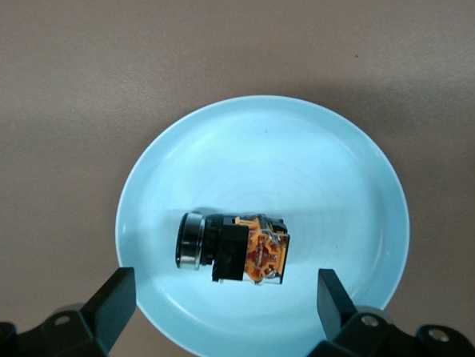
**Question:** Does the light blue plate at [307, 133] lie on the left-hand or right-hand side of the gripper? Reply in plain English.
**Answer:** It's right for the light blue plate at [307, 133].

**Question:** Determine the left-right offset of the orange switch at [243, 249] from the fingertips. No need to be exact. Reply in plain English.
**Answer:** It's 1 cm right.

**Question:** Please report the up or down distance, in the wrist camera image, between the gripper's pointing line and the light blue plate at [307, 133]. No need to be exact. Reply in plain English.
**Answer:** I'd say 8 cm up.

